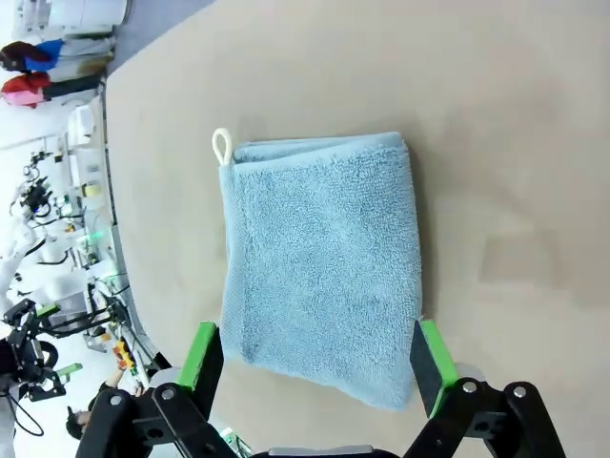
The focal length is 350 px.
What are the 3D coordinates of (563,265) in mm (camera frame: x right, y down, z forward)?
(122, 15, 131)

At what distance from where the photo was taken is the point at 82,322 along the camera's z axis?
198.6 centimetres

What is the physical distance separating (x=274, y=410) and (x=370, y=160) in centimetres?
31.7

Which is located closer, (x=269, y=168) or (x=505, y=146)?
(x=505, y=146)

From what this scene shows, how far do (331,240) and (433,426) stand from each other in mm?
158

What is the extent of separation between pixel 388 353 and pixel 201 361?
13.9 centimetres

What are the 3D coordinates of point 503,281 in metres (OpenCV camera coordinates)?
(0.101, 0.024, 0.156)

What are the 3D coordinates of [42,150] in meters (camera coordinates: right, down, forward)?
(-3.079, -0.987, 3.103)

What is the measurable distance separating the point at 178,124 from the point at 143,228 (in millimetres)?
253

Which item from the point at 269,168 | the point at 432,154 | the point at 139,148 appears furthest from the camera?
the point at 139,148

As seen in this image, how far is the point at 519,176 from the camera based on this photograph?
5.50 inches

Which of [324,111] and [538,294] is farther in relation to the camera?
[324,111]

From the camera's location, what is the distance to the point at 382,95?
0.600ft

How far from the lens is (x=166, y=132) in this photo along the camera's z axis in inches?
15.77

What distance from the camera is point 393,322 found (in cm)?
20.2

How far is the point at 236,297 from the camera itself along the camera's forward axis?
309 millimetres

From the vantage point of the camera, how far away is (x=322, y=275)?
0.788ft

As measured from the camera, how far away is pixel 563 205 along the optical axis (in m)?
0.127

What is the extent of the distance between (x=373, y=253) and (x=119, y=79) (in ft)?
1.894

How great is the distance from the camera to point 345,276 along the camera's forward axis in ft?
0.737

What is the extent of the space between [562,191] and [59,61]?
4619 mm

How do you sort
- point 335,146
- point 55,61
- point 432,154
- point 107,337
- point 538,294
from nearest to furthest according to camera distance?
point 538,294 < point 432,154 < point 335,146 < point 107,337 < point 55,61

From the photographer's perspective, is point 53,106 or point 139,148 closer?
point 139,148
